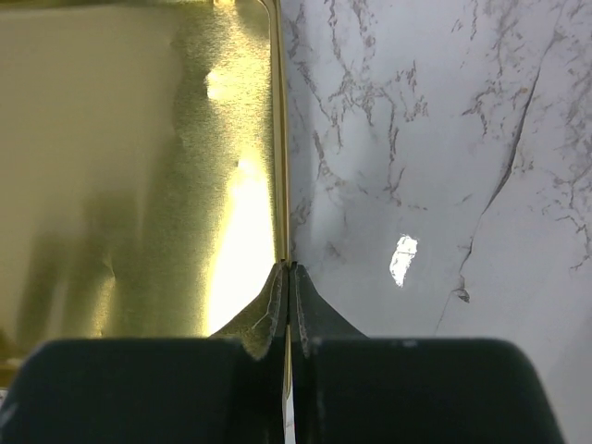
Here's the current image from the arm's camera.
what is distance of pixel <480, 102> to the camera
[A] 13.1 centimetres
[B] 6.9 centimetres
[A] 13.1 centimetres
How far from the camera would you say pixel <430, 151> is?
[A] 24.0 centimetres
[B] 13.7 centimetres
[B] 13.7 centimetres
Is the distance from the camera to pixel <533, 40> greater than the distance to pixel <102, 143>?
[A] No
[B] Yes
[A] No
Could you work out the distance between pixel <430, 151> and pixel <280, 242>?
[A] 11.7 centimetres
[B] 6.9 centimetres
[B] 6.9 centimetres
Tell me if pixel <252, 115> is nearer to the camera than 6 centimetres.
[A] Yes
[B] No
[B] No
